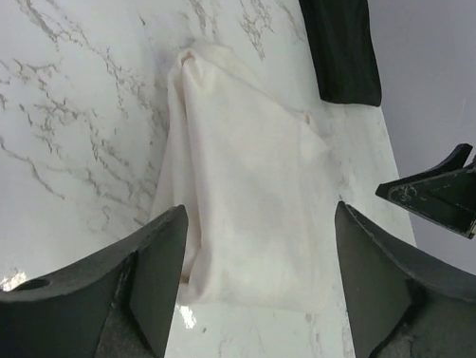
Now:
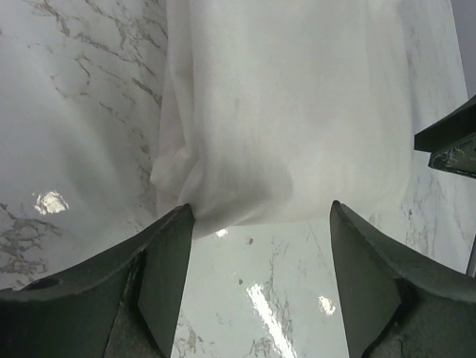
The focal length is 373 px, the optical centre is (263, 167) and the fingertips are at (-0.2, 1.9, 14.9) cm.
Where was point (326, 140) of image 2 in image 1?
[272, 249]
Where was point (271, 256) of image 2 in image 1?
[220, 343]
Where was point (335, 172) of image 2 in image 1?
[276, 271]
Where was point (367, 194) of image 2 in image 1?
[298, 292]
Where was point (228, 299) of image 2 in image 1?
out of view
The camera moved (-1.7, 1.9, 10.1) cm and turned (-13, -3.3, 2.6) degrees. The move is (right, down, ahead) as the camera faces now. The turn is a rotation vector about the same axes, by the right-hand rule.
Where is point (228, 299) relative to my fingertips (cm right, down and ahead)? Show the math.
In image 1: out of view, so can't triangulate
Depth ≈ 19.8 cm
Right of the camera = (x - centre x) · depth / focal length = (228 - 263) · 19.8 / 373 = -1.9 cm
Down from the camera = (y - centre y) · depth / focal length = (299 - 167) · 19.8 / 373 = 7.0 cm
Offset = (right, down, depth) - fingertips = (-1.9, 7.0, 19.8) - (-0.2, 1.9, 14.9) = (-1.7, 5.1, 4.9) cm
Between the fingers? no
